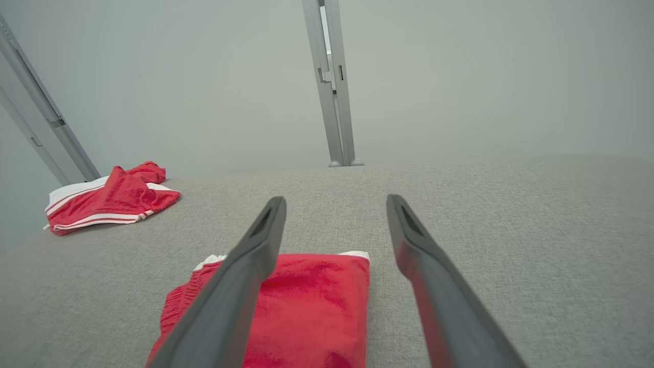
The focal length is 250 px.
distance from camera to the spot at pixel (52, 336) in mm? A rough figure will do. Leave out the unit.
231
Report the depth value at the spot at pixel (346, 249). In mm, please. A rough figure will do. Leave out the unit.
261
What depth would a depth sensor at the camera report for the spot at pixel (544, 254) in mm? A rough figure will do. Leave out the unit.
222
